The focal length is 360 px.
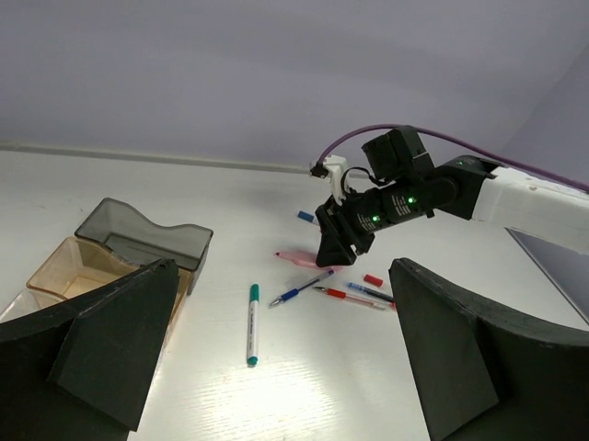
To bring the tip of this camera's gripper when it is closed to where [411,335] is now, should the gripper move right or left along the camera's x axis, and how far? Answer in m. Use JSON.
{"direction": "right", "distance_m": 0.046}

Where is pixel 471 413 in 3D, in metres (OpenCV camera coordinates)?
(0.041, 0.044, 0.083)

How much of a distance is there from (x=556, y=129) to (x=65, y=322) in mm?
1030

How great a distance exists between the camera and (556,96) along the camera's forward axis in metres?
0.834

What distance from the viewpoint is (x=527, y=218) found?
0.375 metres

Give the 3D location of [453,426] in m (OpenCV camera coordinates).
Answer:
(0.041, 0.053, 0.093)

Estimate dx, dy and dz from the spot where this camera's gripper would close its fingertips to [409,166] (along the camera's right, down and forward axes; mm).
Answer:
(142, -88, 285)

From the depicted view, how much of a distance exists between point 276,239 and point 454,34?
0.523 metres

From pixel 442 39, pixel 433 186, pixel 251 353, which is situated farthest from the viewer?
pixel 442 39

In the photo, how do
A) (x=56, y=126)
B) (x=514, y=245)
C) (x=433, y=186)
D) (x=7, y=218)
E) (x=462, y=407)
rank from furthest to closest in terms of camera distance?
(x=514, y=245), (x=56, y=126), (x=7, y=218), (x=433, y=186), (x=462, y=407)

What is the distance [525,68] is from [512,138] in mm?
200

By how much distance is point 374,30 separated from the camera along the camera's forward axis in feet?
2.123

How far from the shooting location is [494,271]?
74.3cm

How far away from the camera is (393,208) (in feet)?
1.524

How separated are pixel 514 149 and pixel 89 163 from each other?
0.984m

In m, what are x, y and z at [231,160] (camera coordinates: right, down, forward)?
(-0.141, -0.140, 0.773)

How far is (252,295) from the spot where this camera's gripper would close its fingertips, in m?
0.389

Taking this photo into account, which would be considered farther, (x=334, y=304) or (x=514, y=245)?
(x=514, y=245)

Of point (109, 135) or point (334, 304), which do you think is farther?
point (109, 135)

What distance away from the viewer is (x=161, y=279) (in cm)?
13.4

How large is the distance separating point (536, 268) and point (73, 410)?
3.033 feet

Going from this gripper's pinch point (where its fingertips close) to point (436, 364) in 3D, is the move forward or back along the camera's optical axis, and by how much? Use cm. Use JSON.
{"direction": "back", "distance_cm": 4.6}

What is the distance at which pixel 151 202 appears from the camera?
60.3 centimetres

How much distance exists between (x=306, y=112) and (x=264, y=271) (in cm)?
35.4

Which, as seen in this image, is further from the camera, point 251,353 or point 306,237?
point 306,237

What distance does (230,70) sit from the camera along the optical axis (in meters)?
0.637

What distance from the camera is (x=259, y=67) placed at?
2.120 ft
